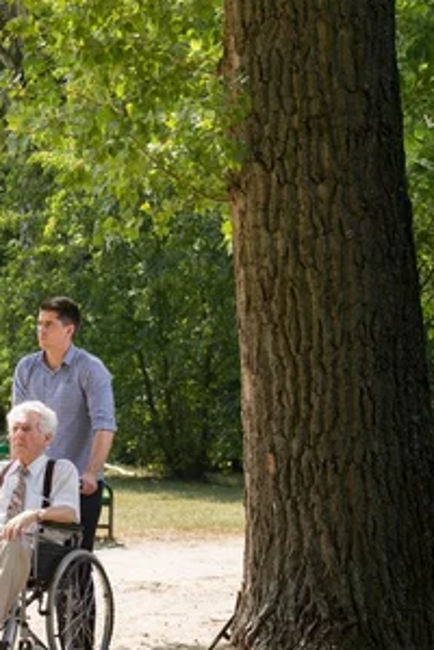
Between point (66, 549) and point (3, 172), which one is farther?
point (3, 172)

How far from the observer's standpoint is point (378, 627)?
32.6 ft

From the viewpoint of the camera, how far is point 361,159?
10.0 metres

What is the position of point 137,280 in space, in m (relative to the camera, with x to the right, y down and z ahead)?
(-1.16, -0.65, 31.50)

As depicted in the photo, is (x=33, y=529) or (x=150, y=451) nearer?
(x=33, y=529)

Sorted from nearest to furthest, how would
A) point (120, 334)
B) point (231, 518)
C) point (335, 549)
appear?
1. point (335, 549)
2. point (231, 518)
3. point (120, 334)

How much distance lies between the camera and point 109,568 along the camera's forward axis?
18494 millimetres

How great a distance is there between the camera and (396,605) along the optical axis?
32.7ft

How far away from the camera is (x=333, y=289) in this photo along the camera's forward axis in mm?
9981

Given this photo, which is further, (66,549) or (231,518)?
(231,518)

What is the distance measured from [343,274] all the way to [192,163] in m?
1.10

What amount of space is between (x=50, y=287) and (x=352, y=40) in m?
22.2

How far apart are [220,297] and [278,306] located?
21486 mm

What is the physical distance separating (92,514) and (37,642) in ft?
3.46

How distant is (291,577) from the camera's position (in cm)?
1005

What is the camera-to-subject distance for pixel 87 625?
11.6m

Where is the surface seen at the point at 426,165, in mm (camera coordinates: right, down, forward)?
(1327, -1011, 13604)

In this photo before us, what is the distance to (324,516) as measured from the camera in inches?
392

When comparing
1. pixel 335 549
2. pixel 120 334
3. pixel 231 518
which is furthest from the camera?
pixel 120 334

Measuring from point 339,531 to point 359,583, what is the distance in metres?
0.26

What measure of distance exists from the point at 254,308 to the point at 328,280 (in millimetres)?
433

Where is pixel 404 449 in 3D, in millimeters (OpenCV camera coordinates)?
(877, 583, 10038)

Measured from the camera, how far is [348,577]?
994 cm
